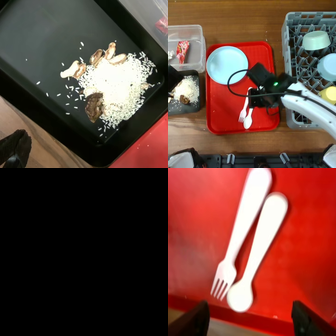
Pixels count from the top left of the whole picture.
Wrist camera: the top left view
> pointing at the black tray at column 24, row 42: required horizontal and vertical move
left: 0.113 m, up: 0.031 m
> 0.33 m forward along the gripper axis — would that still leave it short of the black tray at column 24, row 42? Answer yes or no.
no
